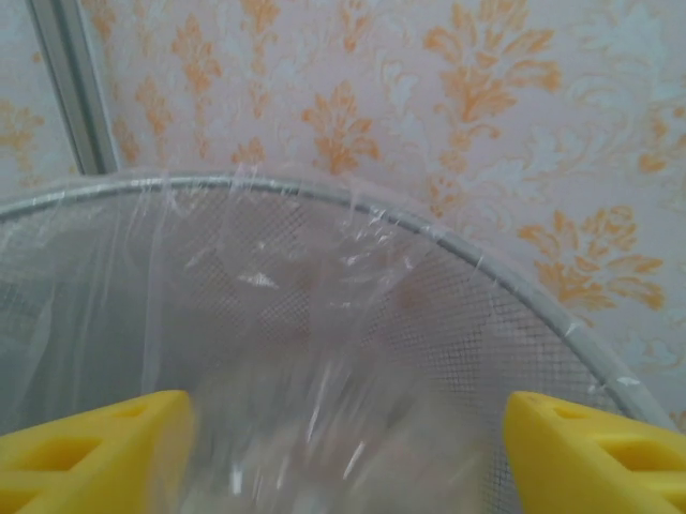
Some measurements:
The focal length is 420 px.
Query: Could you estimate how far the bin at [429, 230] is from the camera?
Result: I'd estimate 7.2 inches.
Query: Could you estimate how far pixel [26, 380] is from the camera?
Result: I'd estimate 7.0 inches.
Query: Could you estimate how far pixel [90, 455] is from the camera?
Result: I'd estimate 2.5 inches.
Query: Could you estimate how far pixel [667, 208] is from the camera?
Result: I'd estimate 5.8 inches.
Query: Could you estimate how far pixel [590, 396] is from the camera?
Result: I'd estimate 5.6 inches.
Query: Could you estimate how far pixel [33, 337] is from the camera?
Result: I'd estimate 6.8 inches.
